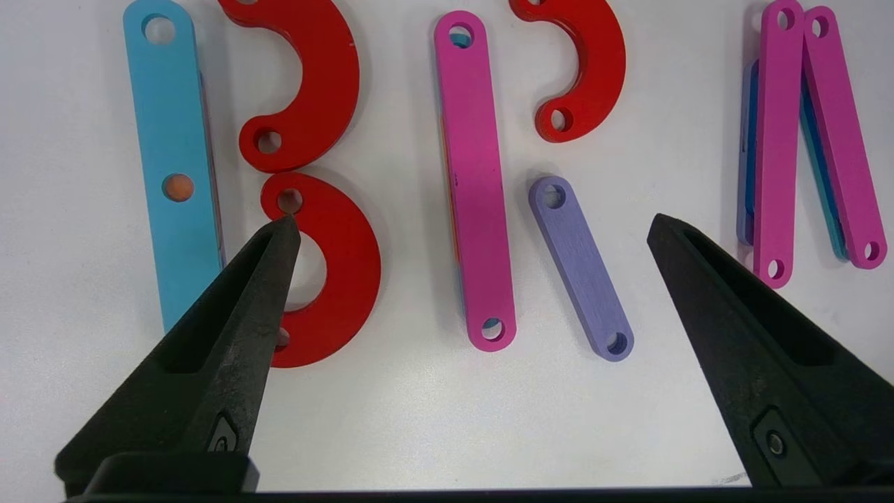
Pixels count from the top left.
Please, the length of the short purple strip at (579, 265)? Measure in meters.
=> 0.088
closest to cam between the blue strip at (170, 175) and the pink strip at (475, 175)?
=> blue strip
